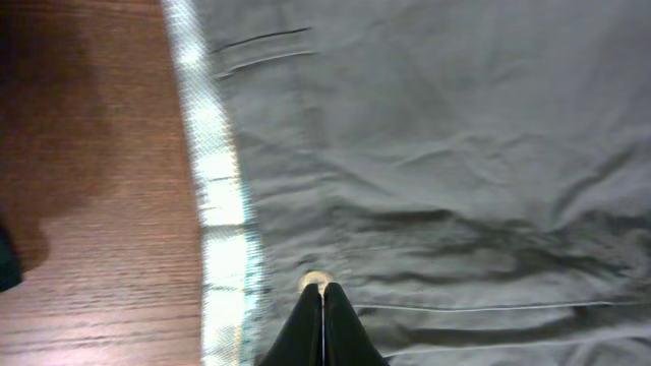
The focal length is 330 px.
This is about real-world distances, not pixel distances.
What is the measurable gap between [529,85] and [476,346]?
0.546ft

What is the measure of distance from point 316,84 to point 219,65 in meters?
0.05

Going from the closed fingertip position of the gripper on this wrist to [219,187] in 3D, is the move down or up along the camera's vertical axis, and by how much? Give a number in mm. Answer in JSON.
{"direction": "up", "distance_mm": 32}

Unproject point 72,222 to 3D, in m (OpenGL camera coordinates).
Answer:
(-0.125, -0.019, -0.161)

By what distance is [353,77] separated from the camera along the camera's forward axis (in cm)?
16.5

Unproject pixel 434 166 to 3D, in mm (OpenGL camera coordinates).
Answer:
(58, 9, -176)

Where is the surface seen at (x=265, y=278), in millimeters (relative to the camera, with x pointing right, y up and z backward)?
(-32, -50, -175)

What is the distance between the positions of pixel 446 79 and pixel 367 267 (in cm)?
10.8

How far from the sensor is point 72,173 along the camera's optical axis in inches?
6.22

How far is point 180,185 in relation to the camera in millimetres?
164

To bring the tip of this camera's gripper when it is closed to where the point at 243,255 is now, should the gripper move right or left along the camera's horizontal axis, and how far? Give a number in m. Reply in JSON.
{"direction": "left", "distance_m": 0.042}

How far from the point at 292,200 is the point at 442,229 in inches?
3.35

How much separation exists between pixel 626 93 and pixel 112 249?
28.8 centimetres

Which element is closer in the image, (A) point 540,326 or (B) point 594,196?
(B) point 594,196

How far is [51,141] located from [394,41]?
0.17 metres

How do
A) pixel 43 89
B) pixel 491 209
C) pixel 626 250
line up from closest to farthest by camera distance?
pixel 43 89 → pixel 491 209 → pixel 626 250

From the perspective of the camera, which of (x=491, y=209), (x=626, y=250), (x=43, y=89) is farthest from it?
(x=626, y=250)

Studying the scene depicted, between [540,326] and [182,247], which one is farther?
[540,326]

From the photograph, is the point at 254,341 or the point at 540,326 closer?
the point at 254,341

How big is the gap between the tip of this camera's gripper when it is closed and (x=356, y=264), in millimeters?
89

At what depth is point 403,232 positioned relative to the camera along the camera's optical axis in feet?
0.59

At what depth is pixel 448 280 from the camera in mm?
197

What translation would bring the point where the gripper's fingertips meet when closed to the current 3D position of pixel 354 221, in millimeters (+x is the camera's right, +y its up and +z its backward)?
(16, 14, -81)

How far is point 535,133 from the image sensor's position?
18.0 centimetres

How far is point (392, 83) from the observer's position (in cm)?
16.7

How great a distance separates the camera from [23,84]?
0.15 m

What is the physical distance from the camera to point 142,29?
0.496ft
